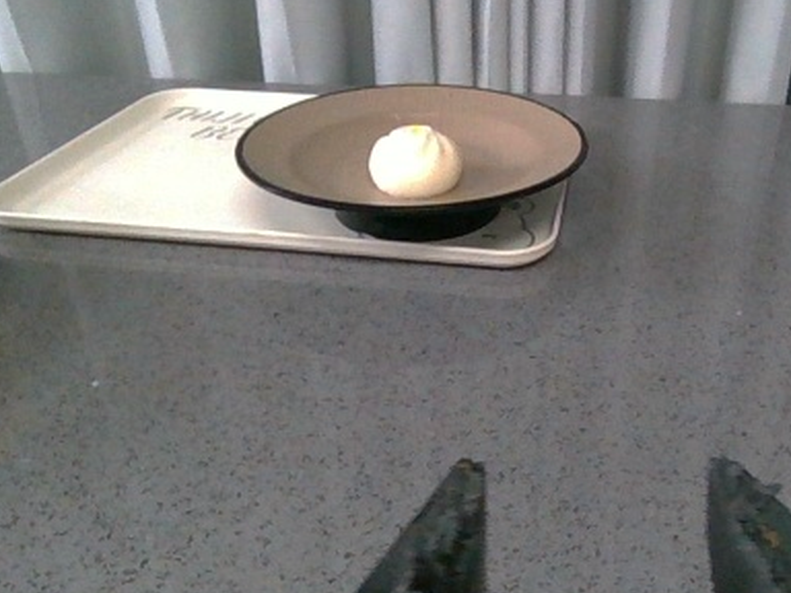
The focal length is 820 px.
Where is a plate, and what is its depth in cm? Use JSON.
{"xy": [520, 145], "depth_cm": 56.7}
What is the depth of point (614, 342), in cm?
42.4
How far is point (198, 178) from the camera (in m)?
0.595
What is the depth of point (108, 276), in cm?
47.5
